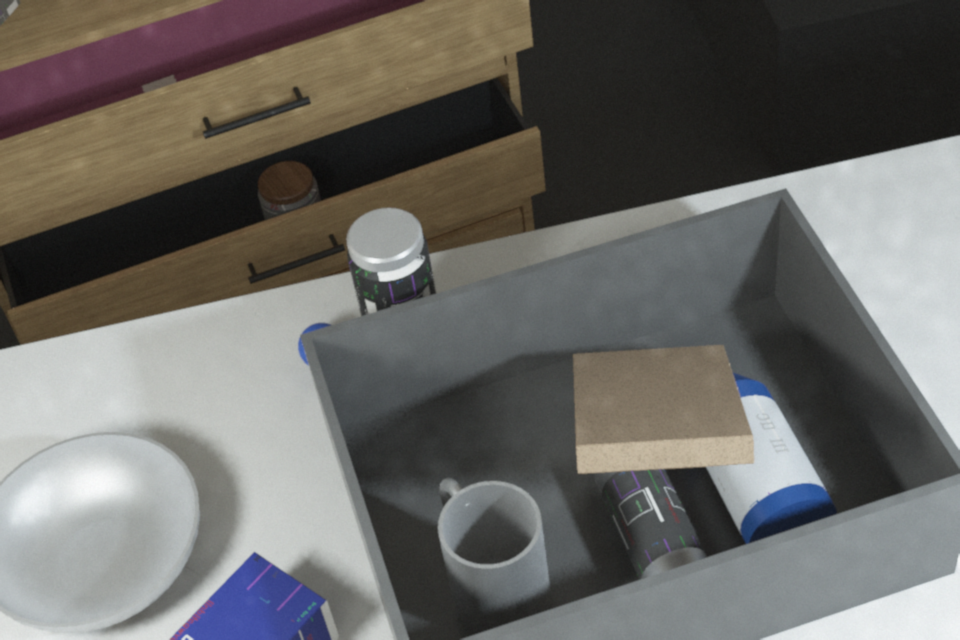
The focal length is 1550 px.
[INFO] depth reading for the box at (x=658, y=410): 107 centimetres
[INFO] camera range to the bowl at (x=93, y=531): 122 centimetres
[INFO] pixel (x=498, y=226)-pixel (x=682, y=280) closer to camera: pixel (x=682, y=280)
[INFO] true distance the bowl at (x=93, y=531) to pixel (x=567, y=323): 41 centimetres
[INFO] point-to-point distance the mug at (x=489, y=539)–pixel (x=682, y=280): 28 centimetres
